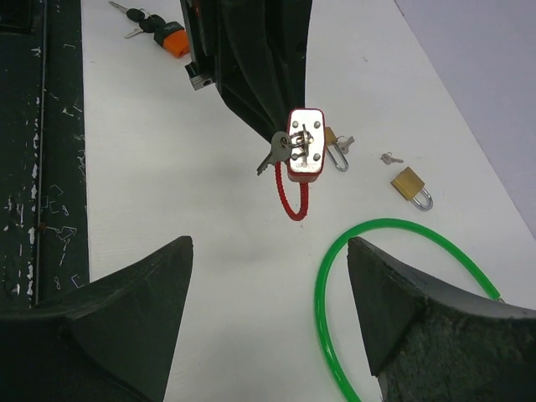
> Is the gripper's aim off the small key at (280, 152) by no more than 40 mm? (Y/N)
Y.
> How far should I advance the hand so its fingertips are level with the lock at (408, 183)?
Something like 26.5 cm.
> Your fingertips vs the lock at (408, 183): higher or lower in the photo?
In the photo, the fingertips appear lower than the lock at (408, 183).
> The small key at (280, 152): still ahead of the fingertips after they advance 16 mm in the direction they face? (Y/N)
Y.
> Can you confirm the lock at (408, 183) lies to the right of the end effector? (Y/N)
Y.
